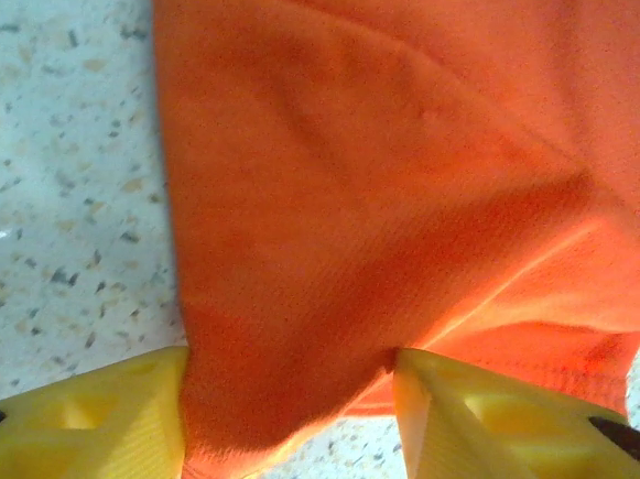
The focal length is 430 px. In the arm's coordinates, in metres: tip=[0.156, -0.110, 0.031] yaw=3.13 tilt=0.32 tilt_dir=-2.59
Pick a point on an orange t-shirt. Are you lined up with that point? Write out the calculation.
Orange t-shirt: at (401, 131)
Where the gripper would land: (283, 349)
Gap right in the picture ≈ 0.031 m
Gap up in the picture ≈ 0.048 m
Picture right, in the arm's axes = (cos(yaw), sin(yaw)) = (cos(3.13), sin(3.13)) = (-1.000, 0.012)
Picture up, in the arm's axes = (-sin(yaw), cos(yaw)) = (-0.012, -1.000)
Move = gap right * picture right + gap up * picture up = 0.031 * (-1.000, 0.012) + 0.048 * (-0.012, -1.000) = (-0.032, -0.048) m
Goal = tip + move = (0.156, -0.110) + (-0.032, -0.048) = (0.124, -0.158) m
Distance to move = sqrt((-0.032)^2 + (-0.048)^2) = 0.058 m
Lined up (within 0.02 m)? 0.058 >= 0.02, so no
